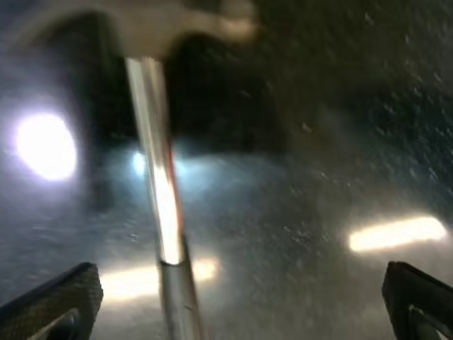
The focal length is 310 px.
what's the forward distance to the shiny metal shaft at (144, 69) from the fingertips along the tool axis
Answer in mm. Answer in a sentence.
The along-axis distance from the fingertips to the shiny metal shaft at (144, 69) works out to 26 mm.

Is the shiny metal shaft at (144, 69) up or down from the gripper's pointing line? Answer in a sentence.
In the gripper's own frame, pointing straight at the shiny metal shaft at (144, 69) requires the gripper to move up.

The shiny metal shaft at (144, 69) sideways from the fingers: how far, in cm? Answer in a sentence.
The side-to-side move that centers the gripper on the shiny metal shaft at (144, 69) is 3.1 cm left.

